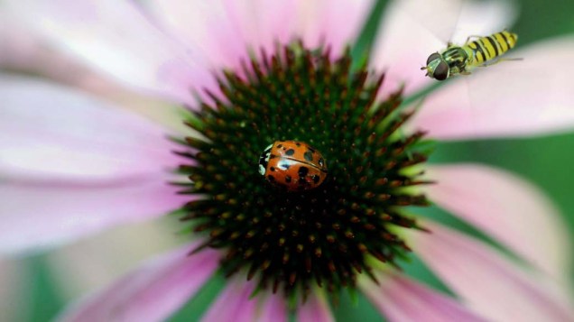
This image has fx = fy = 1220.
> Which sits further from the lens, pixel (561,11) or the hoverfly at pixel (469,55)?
Pixel (561,11), I'd say.
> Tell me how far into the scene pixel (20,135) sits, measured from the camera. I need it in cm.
13.7 centimetres.
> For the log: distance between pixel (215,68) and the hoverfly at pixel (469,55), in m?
Roughly 0.033 metres.
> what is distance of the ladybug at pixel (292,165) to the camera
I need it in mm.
Maybe 123 millimetres.
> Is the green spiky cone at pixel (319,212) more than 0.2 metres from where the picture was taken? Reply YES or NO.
NO
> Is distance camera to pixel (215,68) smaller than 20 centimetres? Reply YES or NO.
YES
